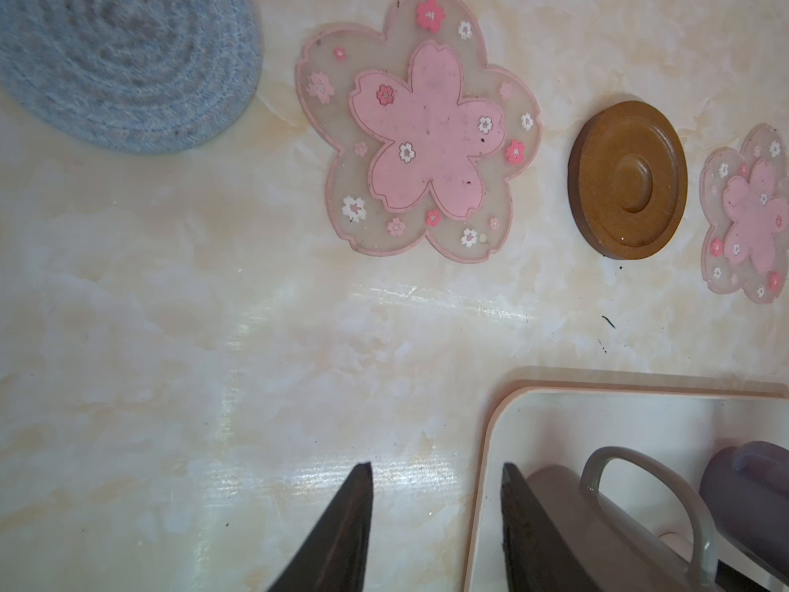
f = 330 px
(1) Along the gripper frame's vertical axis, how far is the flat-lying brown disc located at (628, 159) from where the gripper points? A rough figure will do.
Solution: 6 centimeters up
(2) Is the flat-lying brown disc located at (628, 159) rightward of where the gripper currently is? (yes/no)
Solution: yes
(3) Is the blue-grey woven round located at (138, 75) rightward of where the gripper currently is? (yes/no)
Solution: no
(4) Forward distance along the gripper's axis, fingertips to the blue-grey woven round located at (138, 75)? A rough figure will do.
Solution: 12 centimeters
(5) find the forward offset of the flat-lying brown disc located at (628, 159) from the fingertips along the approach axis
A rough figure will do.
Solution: 20 centimeters
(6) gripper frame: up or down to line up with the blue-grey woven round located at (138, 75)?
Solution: up
